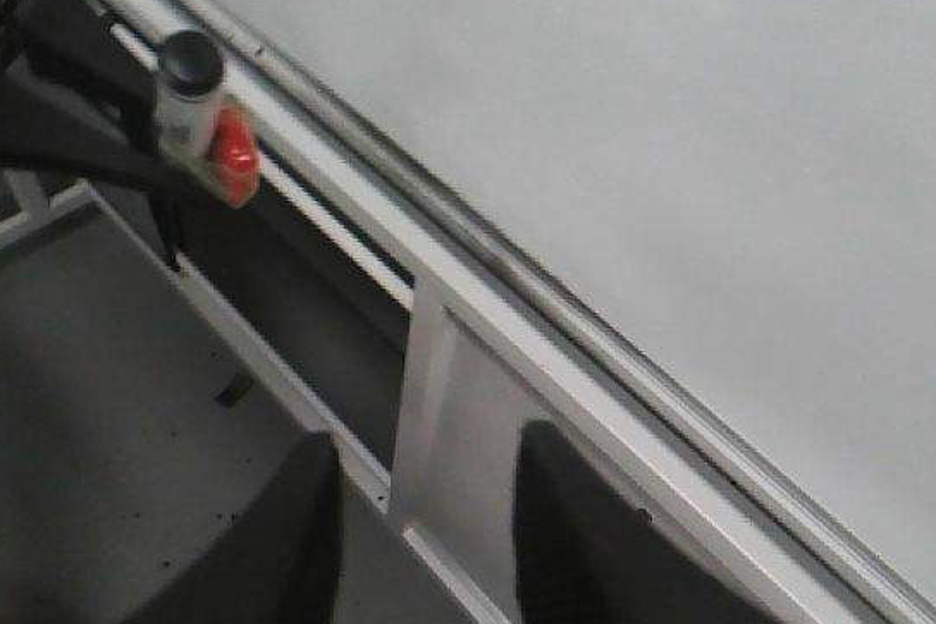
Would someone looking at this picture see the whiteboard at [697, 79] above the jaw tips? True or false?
true
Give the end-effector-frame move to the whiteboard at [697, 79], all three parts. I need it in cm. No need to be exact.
right: 7, up: 4, forward: 13
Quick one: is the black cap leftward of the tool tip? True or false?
true
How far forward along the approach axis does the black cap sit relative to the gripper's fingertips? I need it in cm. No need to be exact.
12
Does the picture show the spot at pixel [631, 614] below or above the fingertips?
below
